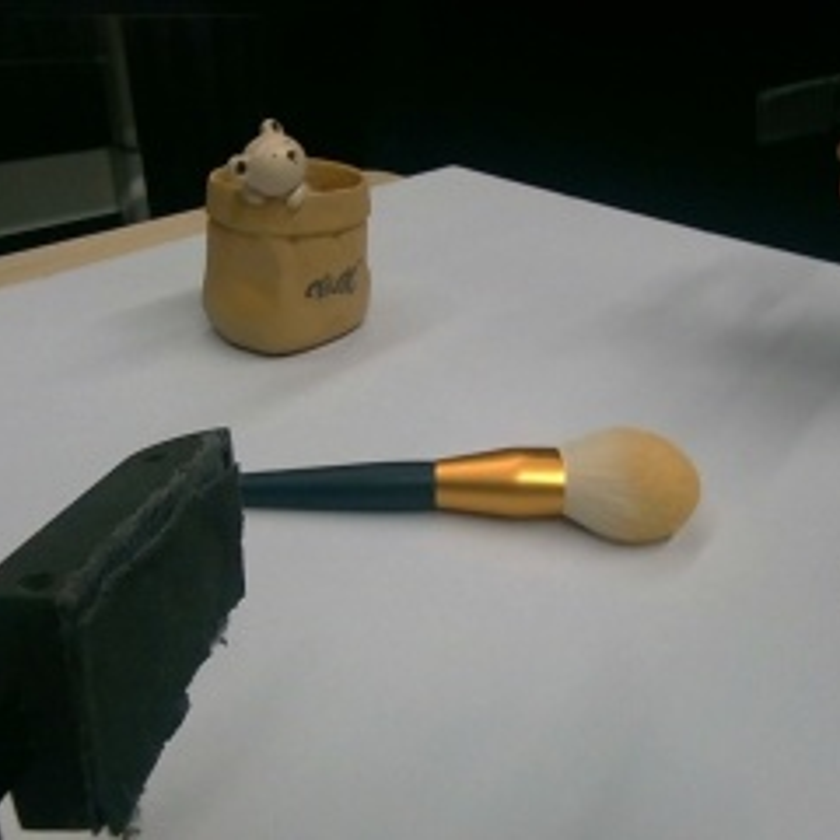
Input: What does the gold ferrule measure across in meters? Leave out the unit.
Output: 0.024
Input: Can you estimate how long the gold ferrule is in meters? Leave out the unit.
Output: 0.047
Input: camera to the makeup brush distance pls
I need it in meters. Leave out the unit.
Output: 0.269
